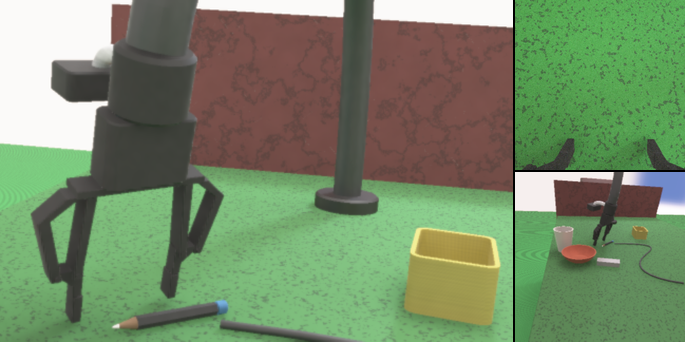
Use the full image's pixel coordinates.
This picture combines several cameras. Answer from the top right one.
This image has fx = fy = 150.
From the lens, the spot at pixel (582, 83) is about 16.7 centimetres away.
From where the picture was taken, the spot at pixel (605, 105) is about 16.2 centimetres away.
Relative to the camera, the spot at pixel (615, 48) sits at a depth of 17.2 centimetres.
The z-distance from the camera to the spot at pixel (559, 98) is 16.5 centimetres.
